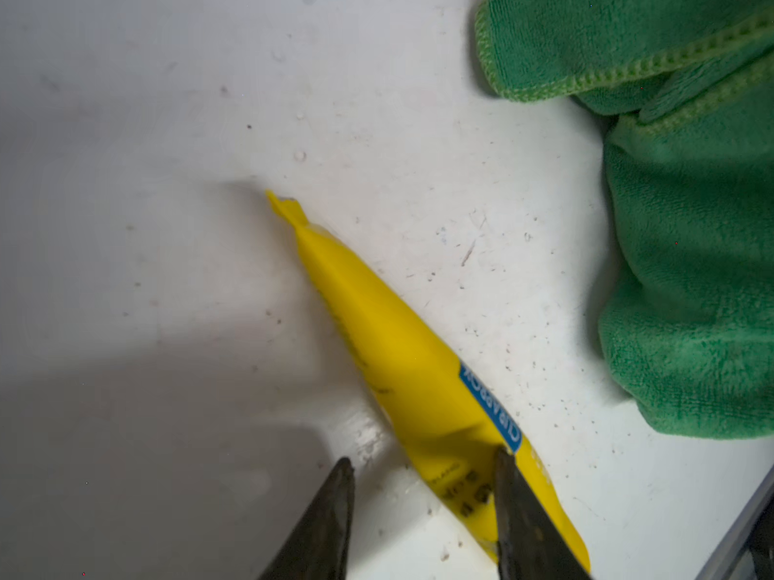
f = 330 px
**Question:** What is the yellow toothpaste tube at pixel (398, 360)'s position relative to the fingertips, in the tool frame, in centimetres? Reply in plain English.
**Answer:** 0.6cm to the left, 3.0cm up and 0.8cm forward to reach the yellow toothpaste tube at pixel (398, 360).

